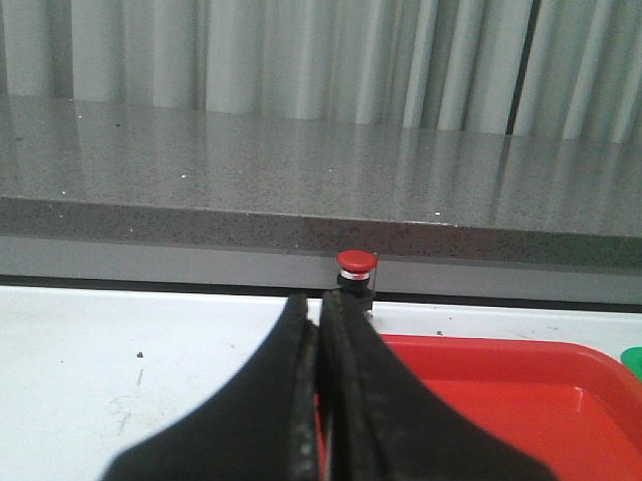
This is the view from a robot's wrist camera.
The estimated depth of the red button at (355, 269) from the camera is 46 cm.
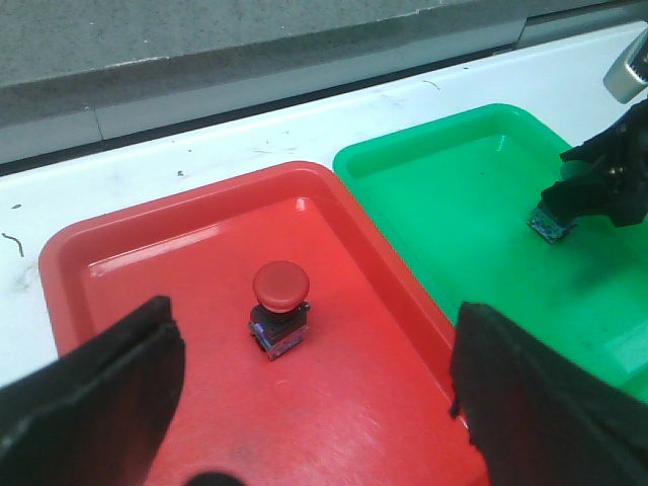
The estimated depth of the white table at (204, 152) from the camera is 53 cm.
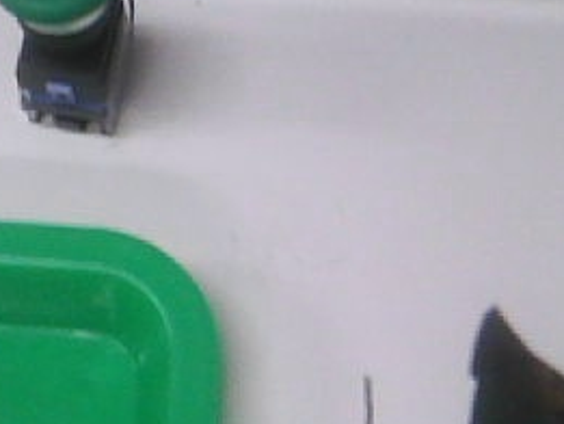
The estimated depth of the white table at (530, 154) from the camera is 36 cm.
